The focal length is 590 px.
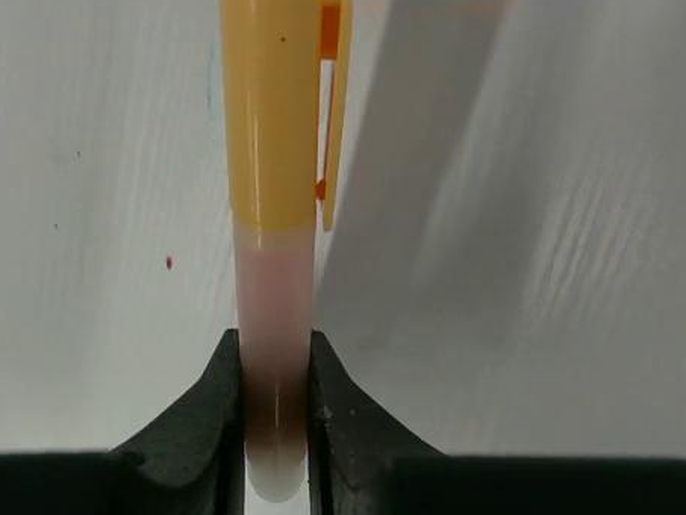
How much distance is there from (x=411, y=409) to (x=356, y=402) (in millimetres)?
61

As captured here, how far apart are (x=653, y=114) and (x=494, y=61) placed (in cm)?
3.4

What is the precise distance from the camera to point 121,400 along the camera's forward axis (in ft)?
0.580

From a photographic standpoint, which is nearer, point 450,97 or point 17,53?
point 450,97

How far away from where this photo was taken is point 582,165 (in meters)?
0.132

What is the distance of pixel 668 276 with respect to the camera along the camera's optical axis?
13.4 cm

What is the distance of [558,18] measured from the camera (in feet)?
0.413

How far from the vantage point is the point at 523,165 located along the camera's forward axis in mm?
135

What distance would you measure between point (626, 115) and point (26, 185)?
0.511ft

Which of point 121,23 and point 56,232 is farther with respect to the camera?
point 56,232

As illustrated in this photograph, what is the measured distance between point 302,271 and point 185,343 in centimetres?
7.9

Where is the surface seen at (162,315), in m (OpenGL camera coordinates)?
(-0.052, -0.017, -0.166)

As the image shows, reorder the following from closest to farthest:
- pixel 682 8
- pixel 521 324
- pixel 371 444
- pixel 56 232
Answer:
pixel 371 444, pixel 682 8, pixel 521 324, pixel 56 232

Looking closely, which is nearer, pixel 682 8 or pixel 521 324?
pixel 682 8

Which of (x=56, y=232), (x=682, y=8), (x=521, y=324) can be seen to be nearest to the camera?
(x=682, y=8)

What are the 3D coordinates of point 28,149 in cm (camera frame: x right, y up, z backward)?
(-9.1, 3.1, -16.2)

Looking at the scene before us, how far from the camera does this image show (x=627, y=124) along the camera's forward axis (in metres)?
0.128

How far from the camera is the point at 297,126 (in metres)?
0.084

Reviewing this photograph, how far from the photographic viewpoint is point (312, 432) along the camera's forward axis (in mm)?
108

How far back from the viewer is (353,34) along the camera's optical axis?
135 millimetres

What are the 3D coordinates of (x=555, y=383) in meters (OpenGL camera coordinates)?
(0.050, -0.030, -0.145)

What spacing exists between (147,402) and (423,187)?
0.104 meters

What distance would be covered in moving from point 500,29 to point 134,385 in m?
0.138
